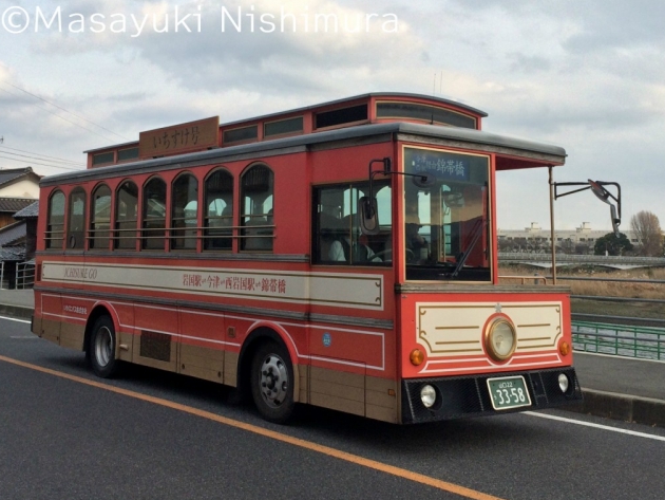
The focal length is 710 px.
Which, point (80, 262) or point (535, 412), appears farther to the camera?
point (80, 262)

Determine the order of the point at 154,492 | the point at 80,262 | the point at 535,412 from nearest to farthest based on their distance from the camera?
the point at 154,492 → the point at 535,412 → the point at 80,262

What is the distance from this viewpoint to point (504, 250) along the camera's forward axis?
6.82m

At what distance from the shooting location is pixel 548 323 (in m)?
6.46

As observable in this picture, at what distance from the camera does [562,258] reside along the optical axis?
31.7 feet

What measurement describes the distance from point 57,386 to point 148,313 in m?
1.39

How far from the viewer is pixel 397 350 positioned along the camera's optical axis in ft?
18.4

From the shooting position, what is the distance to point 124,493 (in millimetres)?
4716

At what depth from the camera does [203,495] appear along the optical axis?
15.3 ft

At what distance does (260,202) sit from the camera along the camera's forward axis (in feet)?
23.2

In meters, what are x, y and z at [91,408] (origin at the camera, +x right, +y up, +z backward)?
(-2.51, -1.65, -7.37)

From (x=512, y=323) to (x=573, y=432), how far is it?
132cm

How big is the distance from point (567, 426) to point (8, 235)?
36.5 meters

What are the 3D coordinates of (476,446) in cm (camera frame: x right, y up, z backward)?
(123, -168, -606)

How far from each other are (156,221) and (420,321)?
418cm

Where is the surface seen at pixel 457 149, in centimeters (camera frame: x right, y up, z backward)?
(109, 87, -618)

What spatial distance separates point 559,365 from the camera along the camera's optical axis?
6.49 meters

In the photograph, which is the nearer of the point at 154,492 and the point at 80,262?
the point at 154,492

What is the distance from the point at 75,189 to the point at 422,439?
6.51 m

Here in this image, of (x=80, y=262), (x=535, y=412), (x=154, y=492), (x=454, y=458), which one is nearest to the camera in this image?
(x=154, y=492)

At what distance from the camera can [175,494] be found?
470 centimetres

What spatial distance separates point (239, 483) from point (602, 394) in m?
4.22

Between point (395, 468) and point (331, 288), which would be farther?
point (331, 288)
